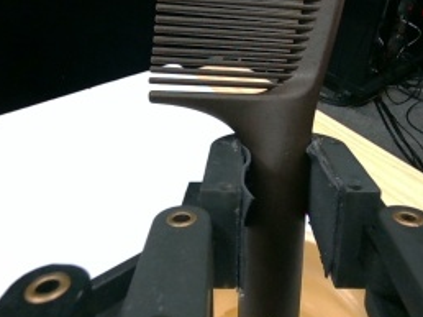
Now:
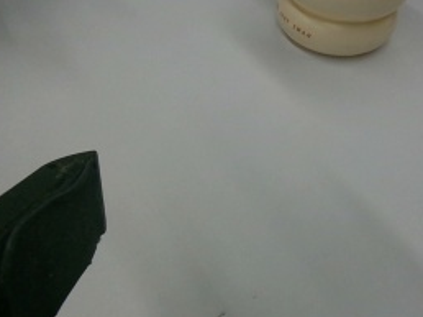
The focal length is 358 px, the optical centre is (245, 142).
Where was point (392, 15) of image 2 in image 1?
out of view
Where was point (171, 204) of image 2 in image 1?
out of view
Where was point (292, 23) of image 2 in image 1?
out of view
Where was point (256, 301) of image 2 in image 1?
out of view
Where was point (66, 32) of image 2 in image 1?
out of view
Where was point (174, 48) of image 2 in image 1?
out of view
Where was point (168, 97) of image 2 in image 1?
out of view
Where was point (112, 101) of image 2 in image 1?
out of view
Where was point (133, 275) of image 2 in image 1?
out of view
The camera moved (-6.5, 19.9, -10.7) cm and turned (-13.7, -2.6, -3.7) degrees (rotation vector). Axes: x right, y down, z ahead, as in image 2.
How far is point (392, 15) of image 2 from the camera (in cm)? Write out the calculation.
Same point in image 1: out of view, so can't triangulate
Depth by eye ≈ 27.9 cm
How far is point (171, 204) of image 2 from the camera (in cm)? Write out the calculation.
Same point in image 1: out of view, so can't triangulate
Depth by eye ≈ 21.1 cm
